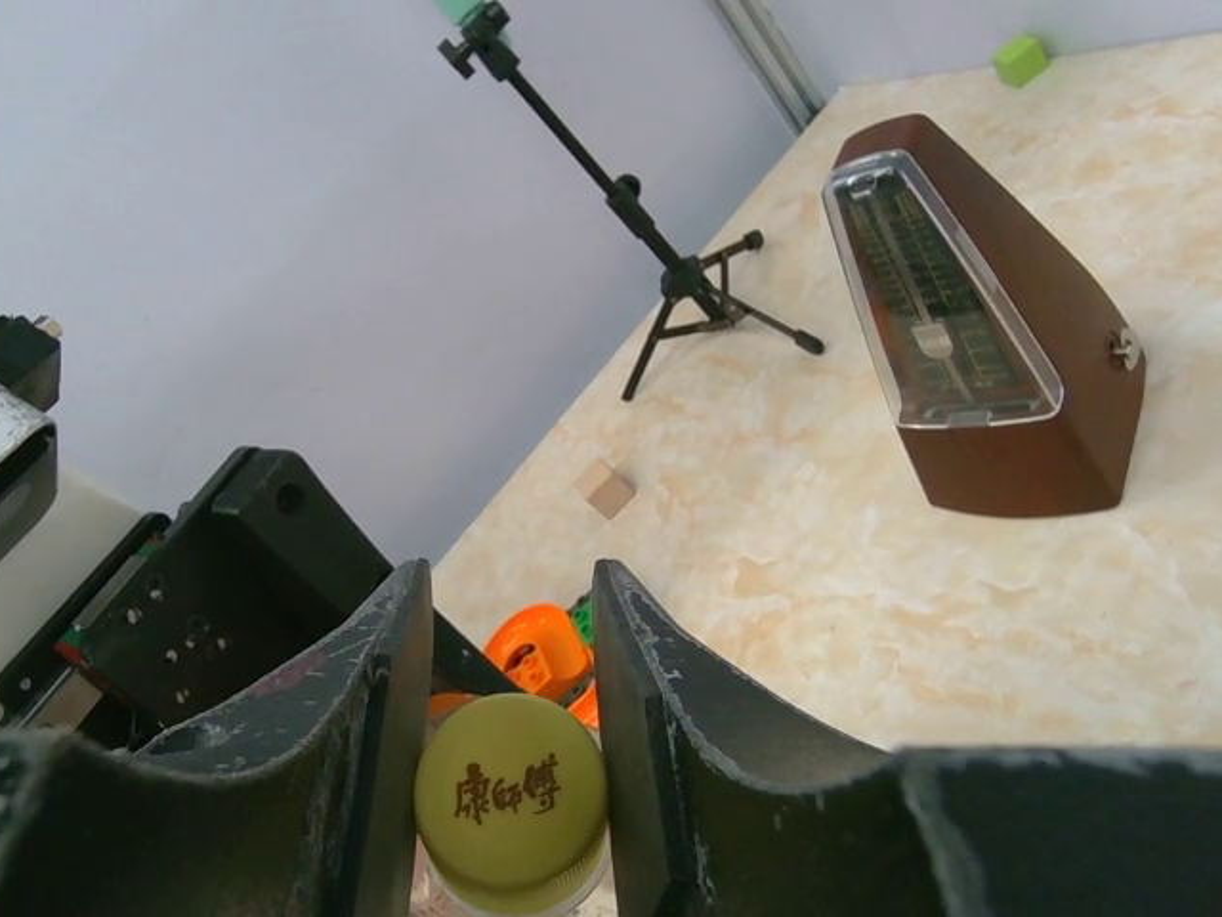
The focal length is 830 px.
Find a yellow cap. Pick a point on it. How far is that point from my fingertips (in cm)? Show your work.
Where the fingertips would meet: at (516, 578), depth: about 14.9 cm
Yellow cap: at (512, 768), depth: about 11.2 cm
Forward = object depth - fingertip depth = 11.2 - 14.9 = -3.7 cm
Right of the fingertips: about 0.0 cm
Down from the fingertips: about 2.1 cm
Straight-line distance = sqrt(forward^2 + right^2 + down^2) = sqrt((-3.7)^2 + 0.0^2 + 2.1^2) = 4.3 cm
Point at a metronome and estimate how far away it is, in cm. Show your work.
Location: (1007, 358)
Edge pixels: (874, 357), (1092, 281)
Apparent size = sqrt((1092 - 874)^2 + (357 - 281)^2) = 231 px
True size: about 10.5 cm
Distance from the camera = focal length * true size / apparent size = 830 * 10.5 / 231 = 37.7 cm
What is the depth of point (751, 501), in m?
0.556
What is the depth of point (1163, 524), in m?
0.368
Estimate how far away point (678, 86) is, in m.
0.812
